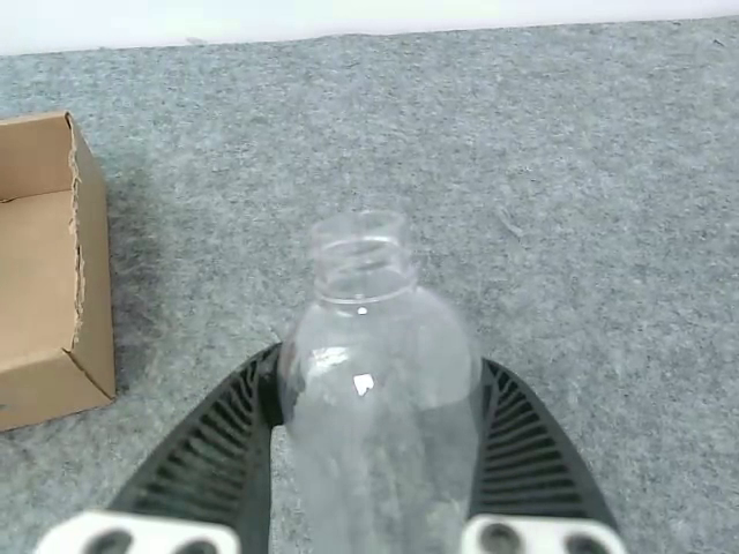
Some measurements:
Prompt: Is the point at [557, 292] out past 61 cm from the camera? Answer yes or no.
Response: No.

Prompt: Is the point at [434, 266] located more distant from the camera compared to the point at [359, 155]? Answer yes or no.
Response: No.

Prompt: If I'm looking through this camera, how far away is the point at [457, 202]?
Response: 32.3 cm.

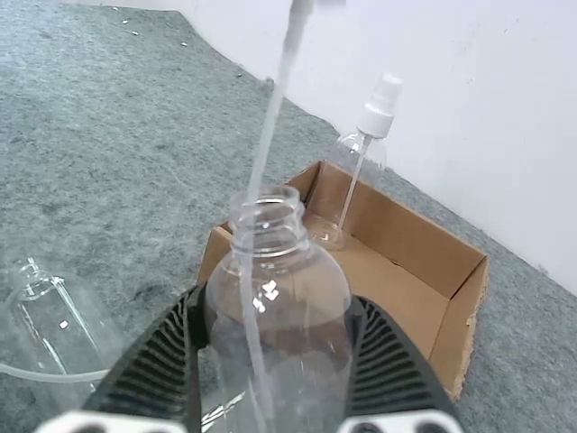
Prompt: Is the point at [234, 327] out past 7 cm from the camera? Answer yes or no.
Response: Yes.

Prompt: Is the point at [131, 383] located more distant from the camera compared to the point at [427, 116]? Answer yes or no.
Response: No.

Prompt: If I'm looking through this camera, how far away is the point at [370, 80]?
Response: 53.5 cm.

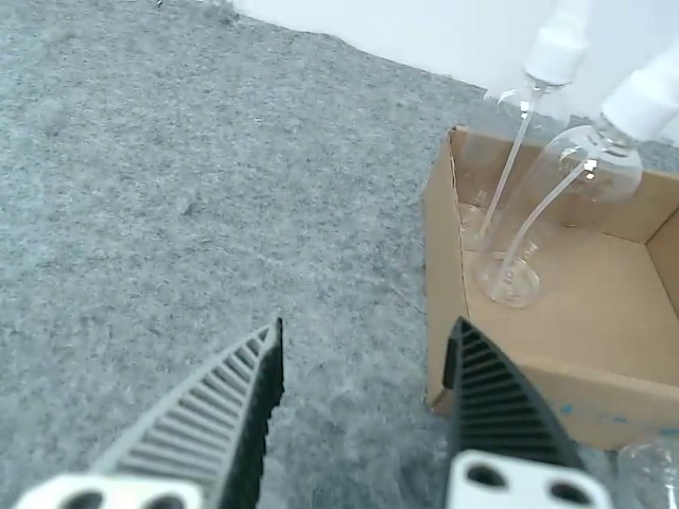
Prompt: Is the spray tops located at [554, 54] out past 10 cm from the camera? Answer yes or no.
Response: Yes.

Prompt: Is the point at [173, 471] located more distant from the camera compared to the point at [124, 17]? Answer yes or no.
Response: No.

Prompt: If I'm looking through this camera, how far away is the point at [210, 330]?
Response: 25.8 cm.

